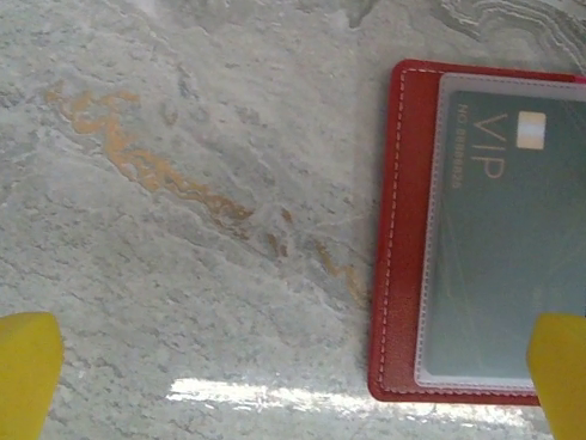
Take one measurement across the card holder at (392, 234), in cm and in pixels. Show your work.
Real size ≈ 10.3 cm
Edges: (513, 405), (530, 73)
Apparent size = sqrt((530 - 513)^2 + (405 - 73)^2) = 332 px
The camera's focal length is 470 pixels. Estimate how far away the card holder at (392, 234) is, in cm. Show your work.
Distance = focal length * real size / apparent size = 470 * 10.3 / 332 = 14.6 cm
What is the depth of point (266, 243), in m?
0.145
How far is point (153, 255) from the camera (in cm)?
14.3
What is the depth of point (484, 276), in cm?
14.2
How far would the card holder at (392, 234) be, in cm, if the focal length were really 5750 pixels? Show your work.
Distance = focal length * real size / apparent size = 5750 * 10.3 / 332 = 178.4 cm
